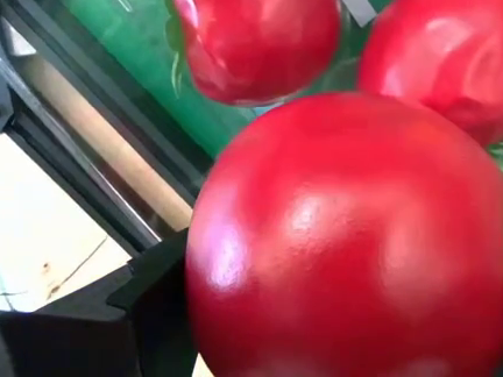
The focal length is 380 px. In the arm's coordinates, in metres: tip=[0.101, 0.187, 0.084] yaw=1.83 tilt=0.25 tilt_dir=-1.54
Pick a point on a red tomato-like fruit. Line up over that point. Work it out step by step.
Red tomato-like fruit: pixel (352, 264)
Where the gripper would land: (330, 236)
Gap right in the image ≈ 0.011 m
Gap up in the image ≈ 0.020 m (measured parallel to the ground, though from here the point appears below the landing spot)
Image right, in the arm's axes = (cos(yaw), sin(yaw)) = (cos(1.83), sin(1.83)) = (-0.256, 0.967)
Image up, in the arm's axes = (-sin(yaw), cos(yaw)) = (-0.967, -0.256)
Move = gap right × image right + gap up × image up = 0.011 × (-0.256, 0.967) + 0.020 × (-0.967, -0.256) = (-0.022, 0.006) m
New position = tip + move = (0.101, 0.187) + (-0.022, 0.006) = (0.079, 0.193) m
Length of the move = √((-0.022)² + 0.006²) = 0.023 m
Lined up before the move (within 0.02 m)? 0.023 ≥ 0.02, so no
